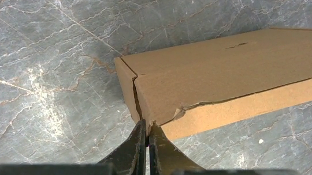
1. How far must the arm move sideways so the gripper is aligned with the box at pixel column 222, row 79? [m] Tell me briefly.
From here, 0.051 m right.
